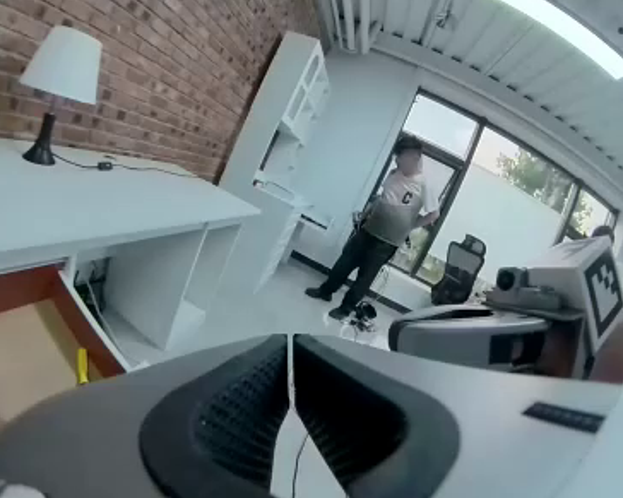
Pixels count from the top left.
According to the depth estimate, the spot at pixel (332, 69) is 2.6 m from the camera.
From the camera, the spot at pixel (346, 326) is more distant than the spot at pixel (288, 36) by 0.7 m.
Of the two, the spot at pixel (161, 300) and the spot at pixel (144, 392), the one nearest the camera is the spot at pixel (144, 392).
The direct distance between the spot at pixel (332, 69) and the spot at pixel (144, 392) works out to 3.3 m.
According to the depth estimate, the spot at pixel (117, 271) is 1.0 m from the camera.
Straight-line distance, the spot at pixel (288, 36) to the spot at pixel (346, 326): 2.3 m.
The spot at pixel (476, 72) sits 2.3 m from the camera.
